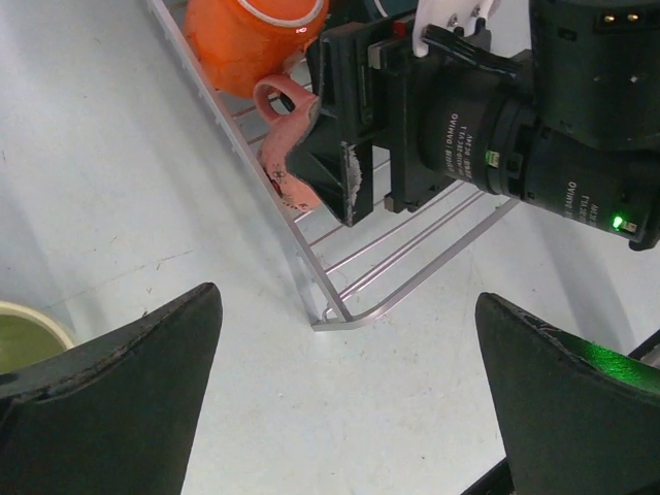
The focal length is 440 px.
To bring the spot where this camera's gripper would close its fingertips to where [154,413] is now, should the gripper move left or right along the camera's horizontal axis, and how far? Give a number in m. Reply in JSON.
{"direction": "left", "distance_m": 0.046}

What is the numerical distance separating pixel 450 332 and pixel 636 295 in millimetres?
342

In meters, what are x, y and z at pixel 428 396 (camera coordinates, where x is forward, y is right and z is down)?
(0.433, 0.098, 0.148)

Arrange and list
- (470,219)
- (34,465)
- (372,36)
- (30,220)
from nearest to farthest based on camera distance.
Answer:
(34,465)
(372,36)
(30,220)
(470,219)

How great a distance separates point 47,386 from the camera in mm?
73

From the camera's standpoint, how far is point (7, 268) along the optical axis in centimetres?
31.0

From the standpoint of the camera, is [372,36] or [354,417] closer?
[372,36]

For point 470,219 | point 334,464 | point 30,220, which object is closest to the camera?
point 30,220

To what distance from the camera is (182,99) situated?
1.242 ft

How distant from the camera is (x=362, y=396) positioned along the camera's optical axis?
15.89 inches

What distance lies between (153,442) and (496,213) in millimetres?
351

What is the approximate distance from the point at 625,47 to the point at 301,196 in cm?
23.4

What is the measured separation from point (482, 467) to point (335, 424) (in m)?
0.177

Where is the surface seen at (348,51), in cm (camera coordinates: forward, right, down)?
(18.2, 0.8, -8.1)

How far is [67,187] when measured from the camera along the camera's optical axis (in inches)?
13.11

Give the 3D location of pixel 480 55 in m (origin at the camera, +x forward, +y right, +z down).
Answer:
(0.191, 0.066, -0.084)

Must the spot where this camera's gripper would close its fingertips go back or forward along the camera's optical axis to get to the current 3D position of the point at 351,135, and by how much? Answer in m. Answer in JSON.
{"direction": "forward", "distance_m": 0.056}

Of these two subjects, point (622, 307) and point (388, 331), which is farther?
point (622, 307)

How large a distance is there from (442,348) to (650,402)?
1.327 ft

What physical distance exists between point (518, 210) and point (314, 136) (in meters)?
0.370

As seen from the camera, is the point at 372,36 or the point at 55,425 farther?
the point at 372,36

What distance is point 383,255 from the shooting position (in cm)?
43.8

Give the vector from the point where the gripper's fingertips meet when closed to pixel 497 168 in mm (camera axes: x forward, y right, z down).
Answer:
(37, 66, -52)

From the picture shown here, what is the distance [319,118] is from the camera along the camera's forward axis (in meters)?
0.228

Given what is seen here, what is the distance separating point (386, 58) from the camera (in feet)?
0.602

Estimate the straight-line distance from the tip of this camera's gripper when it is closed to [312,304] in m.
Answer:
0.252

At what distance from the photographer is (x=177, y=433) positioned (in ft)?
0.380
